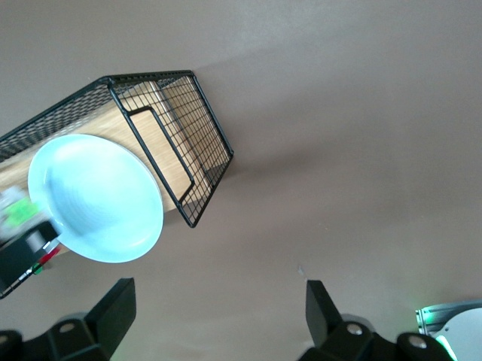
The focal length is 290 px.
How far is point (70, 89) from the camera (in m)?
0.51
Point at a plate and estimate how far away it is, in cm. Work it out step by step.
Location: (99, 193)
Edges: (58, 138), (139, 256)
Apparent size = √((139 − 58)² + (256 − 138)²) = 143 px
Physical size ≈ 18.3 cm
Depth = focal length × physical size ÷ apparent size = 290 × 18.3 ÷ 143 = 37.1 cm
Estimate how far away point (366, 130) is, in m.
0.47
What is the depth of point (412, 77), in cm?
42.9
